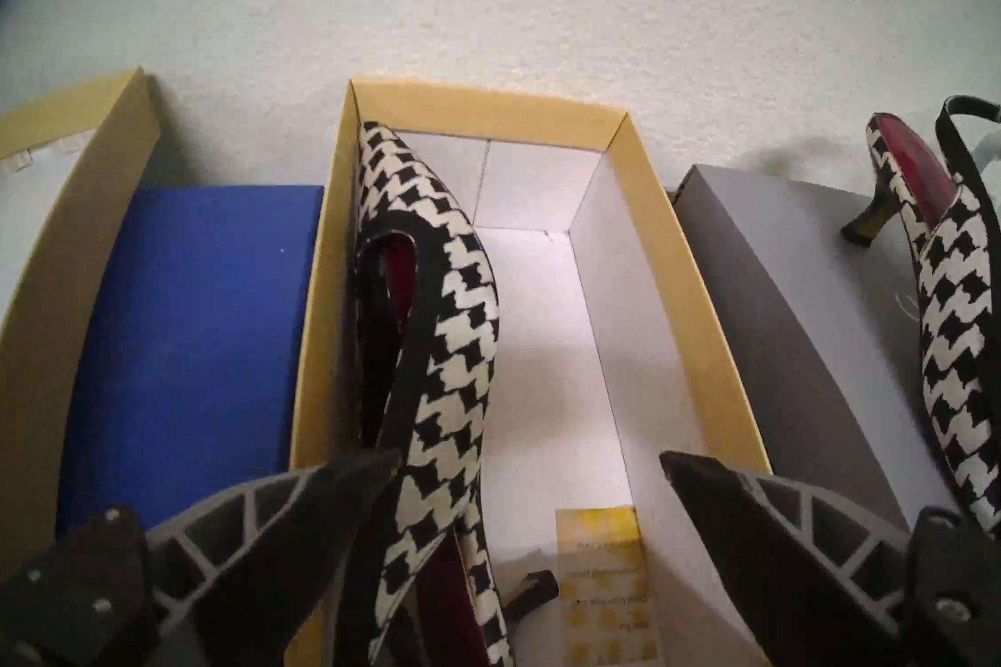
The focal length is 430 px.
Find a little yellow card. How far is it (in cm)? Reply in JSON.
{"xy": [604, 587], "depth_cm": 19.5}
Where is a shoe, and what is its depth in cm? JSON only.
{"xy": [452, 348], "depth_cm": 15.0}
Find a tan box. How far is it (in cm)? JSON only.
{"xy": [690, 300], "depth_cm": 17.5}
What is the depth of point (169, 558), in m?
0.06
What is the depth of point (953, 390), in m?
0.12
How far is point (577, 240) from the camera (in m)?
0.28
